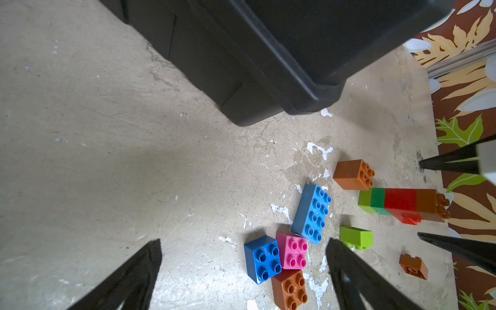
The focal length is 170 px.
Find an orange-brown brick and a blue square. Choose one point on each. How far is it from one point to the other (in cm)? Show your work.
Orange-brown brick: pixel (354, 173), depth: about 25.4 cm
Blue square: pixel (309, 224), depth: about 21.4 cm
Offset across the image: about 9.6 cm
Depth offset = 25.4 - 21.4 = 4.0 cm
Straight-line distance = sqrt(offset across the image^2 + depth offset^2) = sqrt(9.6^2 + 4.0^2) = 10.4 cm
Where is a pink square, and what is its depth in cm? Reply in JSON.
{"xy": [293, 246], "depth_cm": 19.8}
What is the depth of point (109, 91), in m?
0.149
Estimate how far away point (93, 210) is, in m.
0.134
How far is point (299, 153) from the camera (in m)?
0.249
